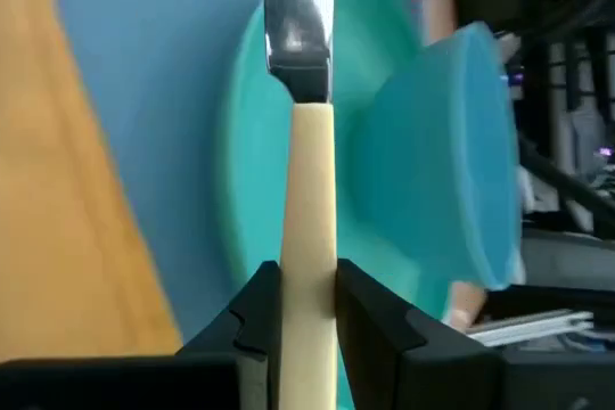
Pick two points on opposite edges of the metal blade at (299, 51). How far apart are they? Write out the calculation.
Physical span ≈ 1.8 cm
Endpoints: (265, 51), (330, 51)
Apparent span = 330 - 265 = 65 px
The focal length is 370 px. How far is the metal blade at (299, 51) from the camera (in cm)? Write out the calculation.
Depth = focal length * physical span / apparent span = 370 * 1.8 / 65 = 10.2 cm
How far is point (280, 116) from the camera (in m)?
0.20
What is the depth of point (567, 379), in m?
0.04
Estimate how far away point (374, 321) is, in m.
0.07
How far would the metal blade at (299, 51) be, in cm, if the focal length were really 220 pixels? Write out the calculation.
Depth = focal length * physical span / apparent span = 220 * 1.8 / 65 = 6.1 cm
